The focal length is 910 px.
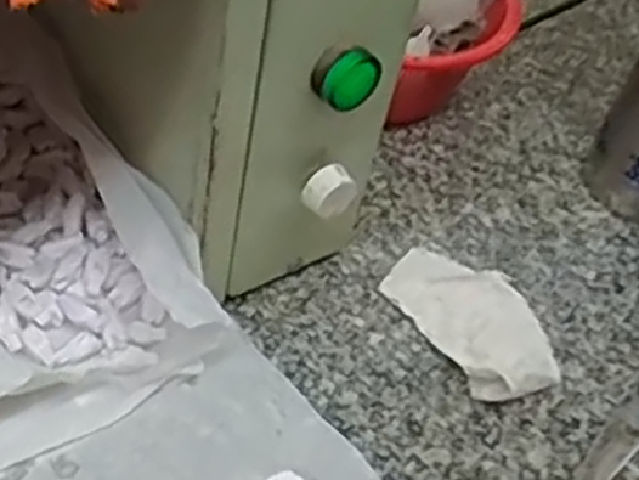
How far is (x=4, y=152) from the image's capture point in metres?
0.514

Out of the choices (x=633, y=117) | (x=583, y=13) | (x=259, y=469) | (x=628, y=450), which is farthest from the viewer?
(x=583, y=13)

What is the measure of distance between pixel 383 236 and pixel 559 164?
146 mm

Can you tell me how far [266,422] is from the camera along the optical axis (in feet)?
1.489

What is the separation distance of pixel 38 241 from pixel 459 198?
0.882 ft

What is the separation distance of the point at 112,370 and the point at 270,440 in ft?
0.282

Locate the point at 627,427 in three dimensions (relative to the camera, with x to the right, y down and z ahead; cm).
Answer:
(15.7, 9.8, 49.5)

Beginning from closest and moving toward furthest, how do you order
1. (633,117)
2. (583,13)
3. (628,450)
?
(628,450) → (633,117) → (583,13)

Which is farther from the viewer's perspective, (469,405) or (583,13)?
(583,13)

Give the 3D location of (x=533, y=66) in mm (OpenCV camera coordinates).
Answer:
(152, -124, 715)

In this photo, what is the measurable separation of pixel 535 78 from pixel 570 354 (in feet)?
0.824

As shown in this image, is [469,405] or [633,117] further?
[633,117]

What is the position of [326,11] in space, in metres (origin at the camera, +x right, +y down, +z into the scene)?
(0.001, -0.100, 0.421)

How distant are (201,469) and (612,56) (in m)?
0.480

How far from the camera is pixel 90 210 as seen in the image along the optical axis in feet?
1.585

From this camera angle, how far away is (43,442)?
1.373 ft

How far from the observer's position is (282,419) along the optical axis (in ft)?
1.495

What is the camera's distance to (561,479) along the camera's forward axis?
1.524ft

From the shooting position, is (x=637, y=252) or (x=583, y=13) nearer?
(x=637, y=252)

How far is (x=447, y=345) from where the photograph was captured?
0.504 metres

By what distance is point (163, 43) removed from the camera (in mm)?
415

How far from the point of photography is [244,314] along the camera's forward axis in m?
0.500

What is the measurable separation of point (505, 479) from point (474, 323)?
9.1cm
